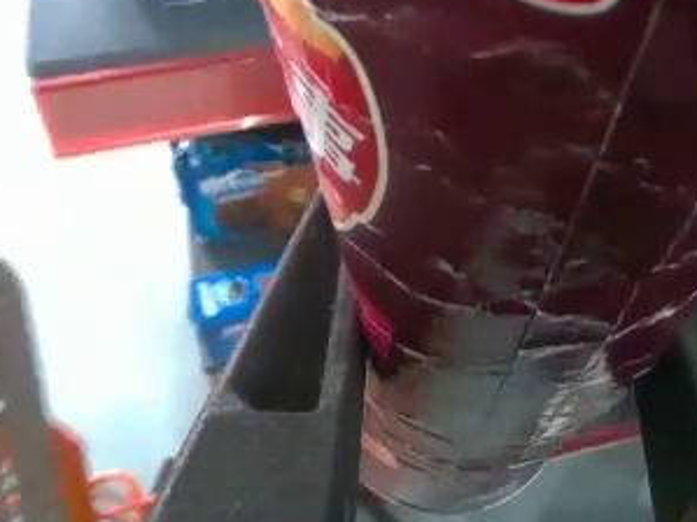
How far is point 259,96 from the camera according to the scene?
1.466ft

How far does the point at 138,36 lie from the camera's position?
1.376 feet

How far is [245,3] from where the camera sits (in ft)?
1.411

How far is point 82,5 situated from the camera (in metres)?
0.425

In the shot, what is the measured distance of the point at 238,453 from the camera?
0.074 m

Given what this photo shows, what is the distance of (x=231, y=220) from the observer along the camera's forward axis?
2.610 ft

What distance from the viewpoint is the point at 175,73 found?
42.9 centimetres

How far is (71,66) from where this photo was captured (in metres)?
0.417

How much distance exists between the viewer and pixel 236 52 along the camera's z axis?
427 mm
